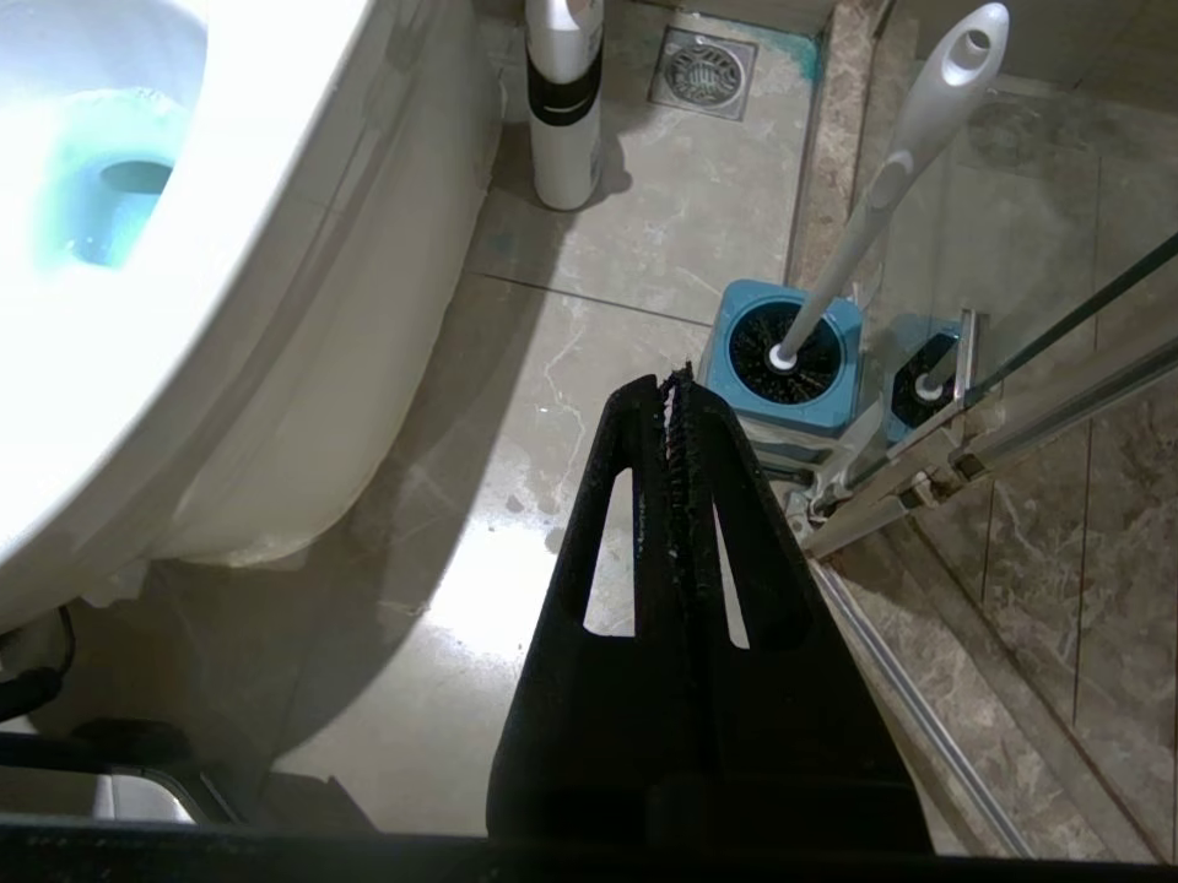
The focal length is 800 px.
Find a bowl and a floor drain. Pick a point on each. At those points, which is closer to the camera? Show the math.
Bowl: pixel (288, 247), depth ≈ 33.5 cm
Floor drain: pixel (704, 66), depth ≈ 81.7 cm
Comparison: 33.5 < 81.7
Closer to the camera: bowl
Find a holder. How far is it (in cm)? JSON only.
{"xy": [785, 357], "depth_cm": 53.8}
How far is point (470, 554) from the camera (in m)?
0.668
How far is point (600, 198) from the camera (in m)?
0.769
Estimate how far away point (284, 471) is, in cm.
53.8
